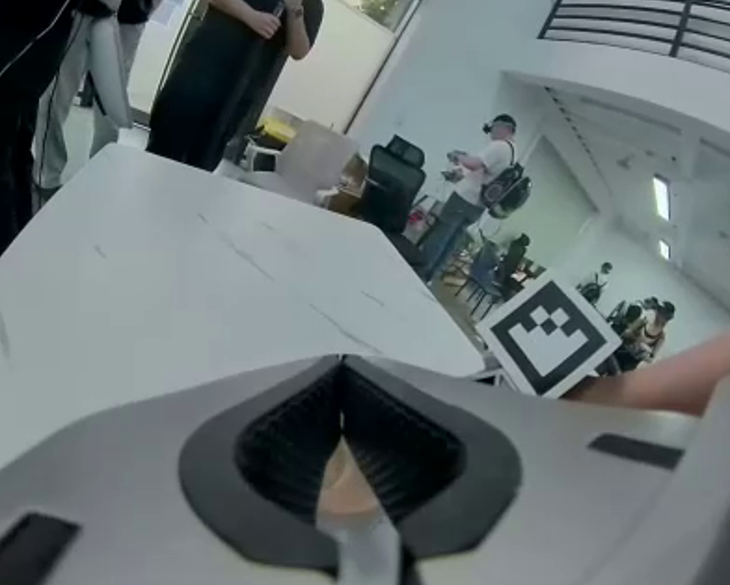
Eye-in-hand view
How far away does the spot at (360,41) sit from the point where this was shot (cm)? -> About 206.1 centimeters
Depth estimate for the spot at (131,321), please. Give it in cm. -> About 22.4 centimeters
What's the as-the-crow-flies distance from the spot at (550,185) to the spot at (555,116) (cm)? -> About 117.1 centimeters
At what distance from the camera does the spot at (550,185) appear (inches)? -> About 154.1 inches
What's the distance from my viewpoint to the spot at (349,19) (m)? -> About 1.877 meters
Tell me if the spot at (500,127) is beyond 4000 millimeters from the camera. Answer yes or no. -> No
